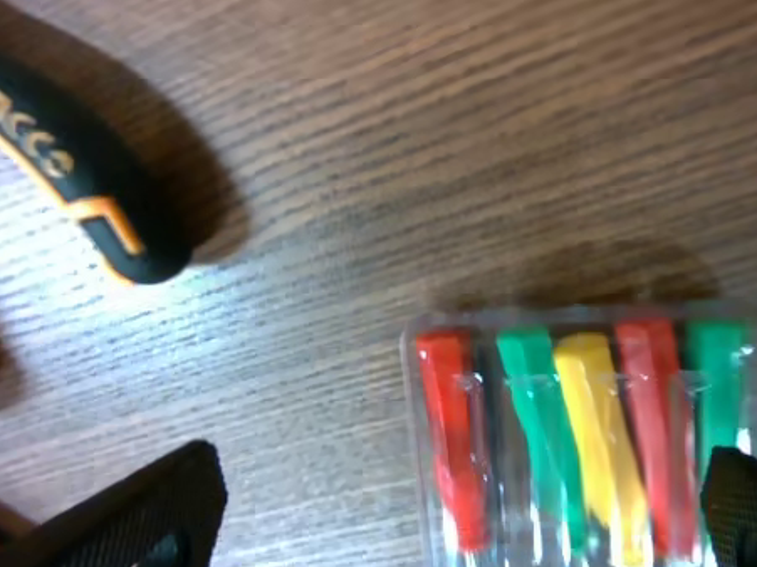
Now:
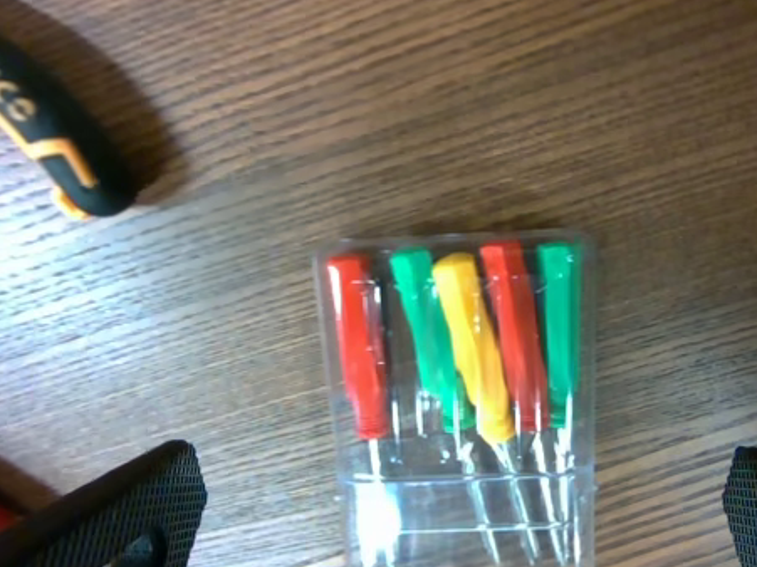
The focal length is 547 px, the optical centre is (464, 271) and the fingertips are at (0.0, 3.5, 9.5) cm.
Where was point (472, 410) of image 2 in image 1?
[604, 535]
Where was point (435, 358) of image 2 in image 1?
[557, 474]
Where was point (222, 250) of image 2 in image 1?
[291, 317]
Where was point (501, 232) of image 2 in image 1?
[640, 303]
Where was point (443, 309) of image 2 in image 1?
[569, 415]
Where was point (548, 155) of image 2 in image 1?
[701, 199]
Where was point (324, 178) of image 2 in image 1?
[411, 231]
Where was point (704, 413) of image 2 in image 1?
out of view
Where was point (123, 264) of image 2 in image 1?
[180, 330]
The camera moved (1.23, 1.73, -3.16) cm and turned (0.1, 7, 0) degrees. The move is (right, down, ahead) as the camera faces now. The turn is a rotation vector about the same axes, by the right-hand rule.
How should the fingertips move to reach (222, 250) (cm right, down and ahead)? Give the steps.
In image 1: (291, 317)
Lens distortion: small
Without the rotation = (291, 317) rotated by (-0.1, -7, 0) degrees = (214, 320)
Shift in y = 320 − 250 = 70 px
Pixels from centre = 320 − 271 = 49 px
Depth = (focal length × move down − pixels from centre × move ahead) / shift = (547 × 1.73 − 49 × (-3.16)) / 70 = (946.31 − (-154.84)) / 70 = 1101.15 / 70 = 15.7 cm
Right of the camera = (x − centre x) × depth / focal length = (222 − 464) × 15.7 / 547 = -6.9 cm
Down from the camera = (y − centre y) × depth / focal length = (250 − 271) × 15.7 / 547 = -0.6 cm
Offset = (right, down, depth) − fingertips = (-6.9, -0.6, 15.7) − (0.0, 3.5, 9.5) = (-6.9, -4.1, 6.2) cm
Between the fingers? no
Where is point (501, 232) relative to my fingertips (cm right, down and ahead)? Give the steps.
In image 1: (640, 303)
Lens distortion: small
Without the rotation = (640, 303) rotated by (-0.1, -7, 0) degrees = (569, 303)
Shift in y = 303 − 232 = 71 px
Pixels from centre = 303 − 271 = 32 px
Depth = (focal length × move down − pixels from centre × move ahead) / shift = (547 × 1.73 − 32 × (-3.16)) / 71 = (946.31 − (-101.12)) / 71 = 1047.43 / 71 = 14.8 cm
Right of the camera = (x − centre x) × depth / focal length = (501 − 464) × 14.8 / 547 = 1.0 cm
Down from the camera = (y − centre y) × depth / focal length = (232 − 271) × 14.8 / 547 = -1.1 cm
Offset = (right, down, depth) − fingertips = (1.0, -1.1, 14.8) − (0.0, 3.5, 9.5) = (1.0, -4.6, 5.3) cm
Between the fingers? no
